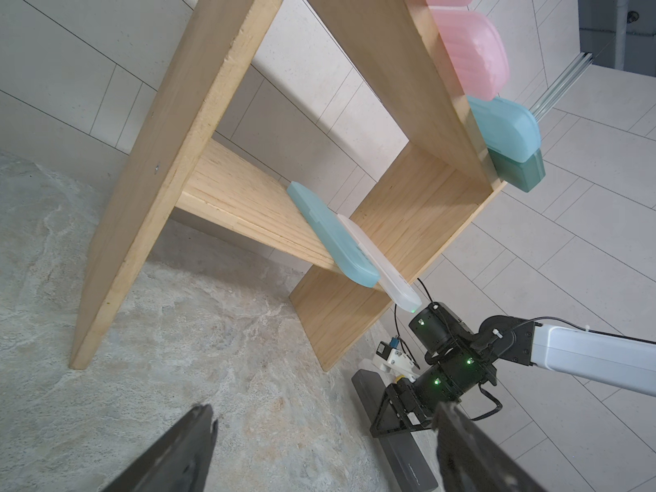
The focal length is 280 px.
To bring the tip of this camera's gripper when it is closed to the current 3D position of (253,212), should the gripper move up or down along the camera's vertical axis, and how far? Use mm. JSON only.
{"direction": "up", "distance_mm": 86}

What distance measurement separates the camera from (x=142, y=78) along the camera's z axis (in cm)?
45.9

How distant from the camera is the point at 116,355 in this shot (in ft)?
0.97

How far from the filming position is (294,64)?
529 millimetres

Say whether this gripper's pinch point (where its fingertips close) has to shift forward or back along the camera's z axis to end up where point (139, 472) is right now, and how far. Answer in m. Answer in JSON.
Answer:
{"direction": "back", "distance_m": 0.030}

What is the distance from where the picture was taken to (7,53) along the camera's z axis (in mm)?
382

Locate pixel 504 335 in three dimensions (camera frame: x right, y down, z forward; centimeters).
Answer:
(25.4, 12.2, 39.3)

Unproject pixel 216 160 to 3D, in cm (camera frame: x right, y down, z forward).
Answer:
(-12.7, -9.0, 31.8)

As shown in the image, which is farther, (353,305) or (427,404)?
(353,305)

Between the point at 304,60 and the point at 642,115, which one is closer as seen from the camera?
the point at 304,60

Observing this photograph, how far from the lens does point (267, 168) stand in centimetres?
62.3

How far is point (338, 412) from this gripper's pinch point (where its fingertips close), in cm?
41.5

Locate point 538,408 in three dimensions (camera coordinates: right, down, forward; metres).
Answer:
(0.510, 0.370, 0.654)

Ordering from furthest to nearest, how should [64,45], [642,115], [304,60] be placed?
[642,115] > [304,60] > [64,45]

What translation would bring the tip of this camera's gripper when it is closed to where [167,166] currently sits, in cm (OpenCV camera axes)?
(-11.5, -10.8, 10.7)

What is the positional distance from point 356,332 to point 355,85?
1.566 feet

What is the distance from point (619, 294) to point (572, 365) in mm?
439

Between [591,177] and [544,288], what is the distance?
292mm

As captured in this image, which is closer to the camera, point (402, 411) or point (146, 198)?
point (146, 198)

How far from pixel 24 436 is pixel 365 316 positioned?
42.2 centimetres

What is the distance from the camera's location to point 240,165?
371 millimetres

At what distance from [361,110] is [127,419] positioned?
0.64 meters

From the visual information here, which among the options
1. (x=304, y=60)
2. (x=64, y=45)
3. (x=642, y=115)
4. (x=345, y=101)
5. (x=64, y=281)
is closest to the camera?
(x=64, y=281)

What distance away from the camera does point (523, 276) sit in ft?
2.47

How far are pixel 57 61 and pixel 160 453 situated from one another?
567 millimetres

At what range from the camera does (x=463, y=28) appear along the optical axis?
0.21 meters

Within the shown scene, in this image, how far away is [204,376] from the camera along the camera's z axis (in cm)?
34.3
